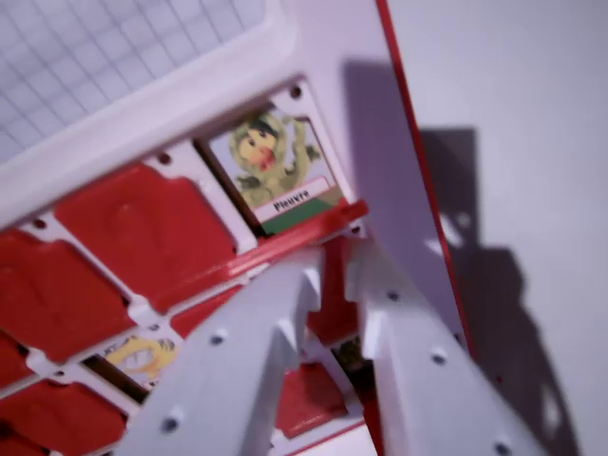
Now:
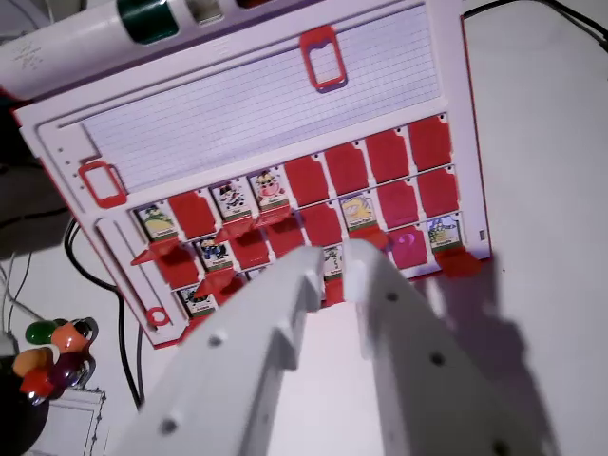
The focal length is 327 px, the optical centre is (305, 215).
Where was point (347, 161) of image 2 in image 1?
[32, 280]
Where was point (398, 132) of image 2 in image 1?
[167, 167]
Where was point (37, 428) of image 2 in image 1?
out of view
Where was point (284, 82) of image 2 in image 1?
out of view
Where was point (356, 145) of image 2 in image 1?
[39, 232]
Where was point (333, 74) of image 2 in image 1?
out of view
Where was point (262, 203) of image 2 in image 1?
out of view
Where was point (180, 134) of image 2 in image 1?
out of view
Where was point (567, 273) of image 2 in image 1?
out of view
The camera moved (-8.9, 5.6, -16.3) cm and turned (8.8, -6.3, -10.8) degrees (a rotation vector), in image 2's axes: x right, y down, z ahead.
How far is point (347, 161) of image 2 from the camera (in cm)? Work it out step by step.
Same point in image 1: (32, 280)
Lens distortion: small
Corrected for the turn = (32, 280) rotated by (-8.8, 6.3, 10.8) degrees = (70, 279)
Parallax in x = 70 - 347 = -277 px
Pixels from centre = 70 - 305 = -235 px
Depth = (focal length * move right - pixels from centre * move ahead) / parallax = (327 * (-8.9) - (-235) * (-16.3)) / (-277) = (-2910.3 - 3830.5) / (-277) = -6740.8 / (-277) = 24.3 cm
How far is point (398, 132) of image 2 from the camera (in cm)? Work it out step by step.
Same point in image 1: (167, 167)
Lens distortion: small
Corrected for the turn = (167, 167) rotated by (-8.8, 6.3, 10.8) degrees = (215, 198)
Parallax in x = 215 - 398 = -183 px
Pixels from centre = 215 - 305 = -90 px
Depth = (focal length * move right - pixels from centre * move ahead) / parallax = (327 * (-8.9) - (-90) * (-16.3)) / (-183) = (-2910.3 - 1467) / (-183) = -4377.3 / (-183) = 23.9 cm
